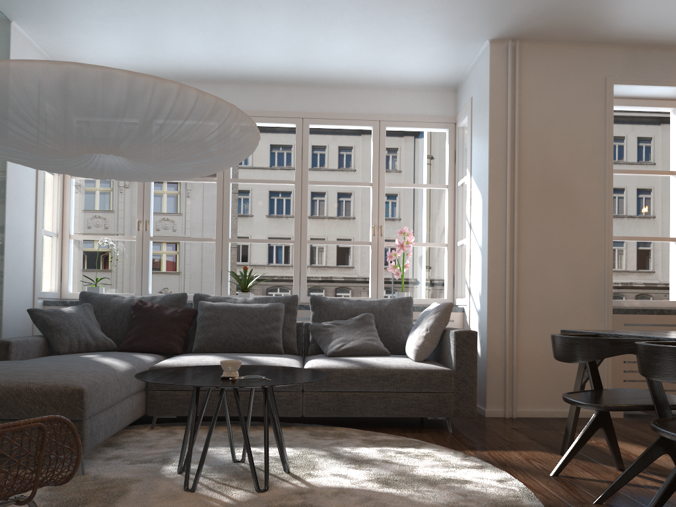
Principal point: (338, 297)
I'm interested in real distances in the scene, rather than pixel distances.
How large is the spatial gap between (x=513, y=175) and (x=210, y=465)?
2982 mm

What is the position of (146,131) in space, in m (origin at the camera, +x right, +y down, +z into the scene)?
(-0.78, -0.68, 2.39)

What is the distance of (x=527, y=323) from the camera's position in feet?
14.1

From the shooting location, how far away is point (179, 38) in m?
4.39

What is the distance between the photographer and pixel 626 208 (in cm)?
4756

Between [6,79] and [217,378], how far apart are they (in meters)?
1.36

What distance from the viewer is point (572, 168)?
14.3 feet

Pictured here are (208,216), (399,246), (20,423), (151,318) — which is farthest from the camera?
(208,216)

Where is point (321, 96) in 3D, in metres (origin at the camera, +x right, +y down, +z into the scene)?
(-0.15, -1.79, 5.22)

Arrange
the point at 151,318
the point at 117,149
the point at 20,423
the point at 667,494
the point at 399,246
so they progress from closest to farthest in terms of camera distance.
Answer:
the point at 20,423
the point at 667,494
the point at 117,149
the point at 151,318
the point at 399,246

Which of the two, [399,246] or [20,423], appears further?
[399,246]

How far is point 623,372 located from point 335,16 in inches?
130

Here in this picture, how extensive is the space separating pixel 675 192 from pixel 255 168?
164ft

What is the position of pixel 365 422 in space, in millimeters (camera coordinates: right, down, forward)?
(187, 857, 3987)

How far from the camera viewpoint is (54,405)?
259 cm

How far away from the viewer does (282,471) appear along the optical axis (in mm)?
2724

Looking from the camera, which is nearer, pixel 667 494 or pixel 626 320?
pixel 667 494

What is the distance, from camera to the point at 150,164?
278 cm

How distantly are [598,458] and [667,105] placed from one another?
3.10 m

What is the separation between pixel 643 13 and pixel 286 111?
9.28ft

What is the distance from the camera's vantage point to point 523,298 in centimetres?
431

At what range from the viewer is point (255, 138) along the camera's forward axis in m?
2.81
